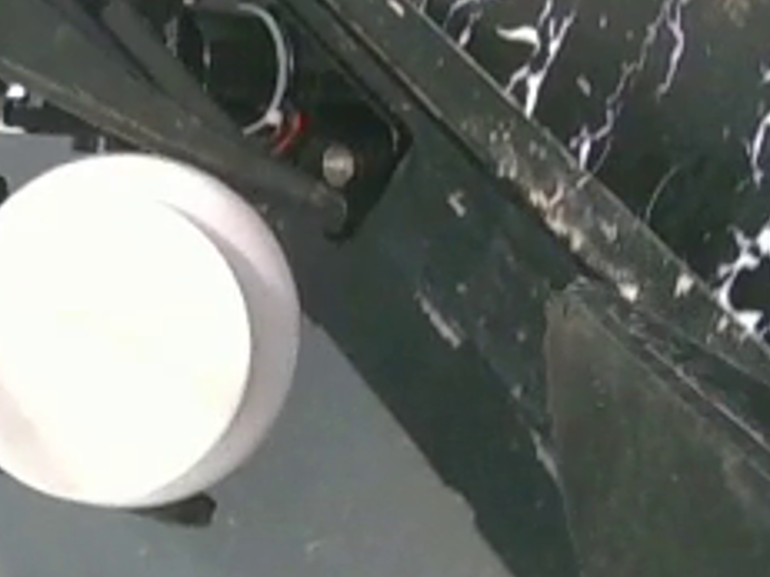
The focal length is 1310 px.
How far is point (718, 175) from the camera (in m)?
0.478
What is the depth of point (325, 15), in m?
0.646
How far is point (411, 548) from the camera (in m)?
0.596
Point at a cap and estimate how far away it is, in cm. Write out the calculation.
Location: (125, 328)
Opposite edges: (80, 500), (166, 157)
Size in pixels = √((166 - 80)² + (500 - 157)²) = 354 px
Actual size ≈ 4.9 cm
Distance = focal length · actual size / size in pixels = 1310 · 4.9 / 354 = 18.1 cm
